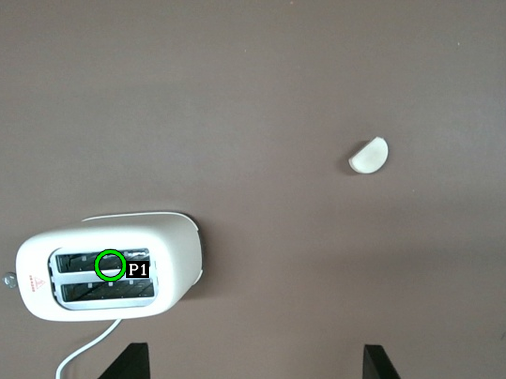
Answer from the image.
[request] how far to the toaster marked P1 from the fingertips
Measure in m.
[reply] 0.420 m
